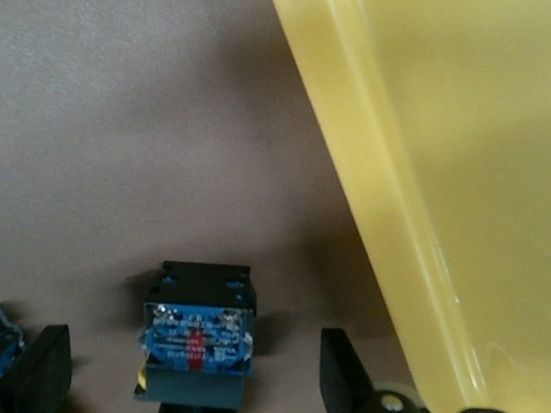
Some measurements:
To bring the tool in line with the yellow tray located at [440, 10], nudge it right.
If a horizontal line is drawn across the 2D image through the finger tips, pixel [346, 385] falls below it.
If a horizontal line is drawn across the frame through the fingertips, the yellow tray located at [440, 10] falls above it.
